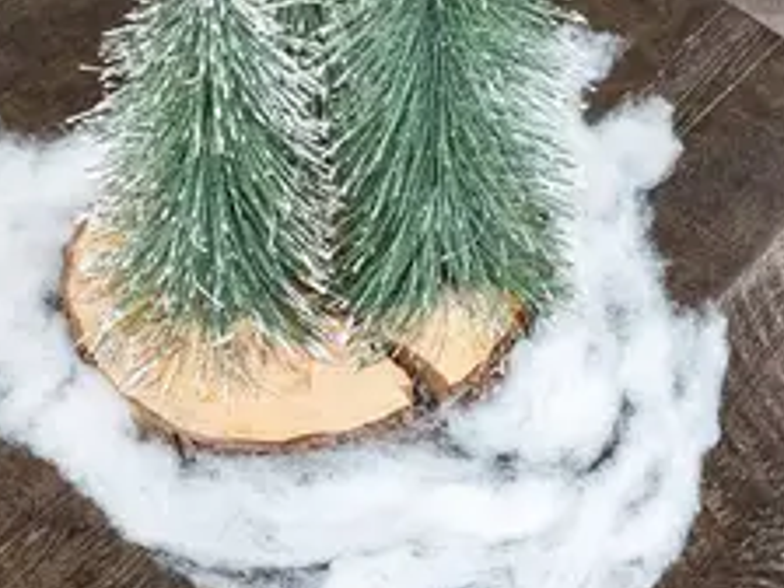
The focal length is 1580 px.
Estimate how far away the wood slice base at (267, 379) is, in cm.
97.5
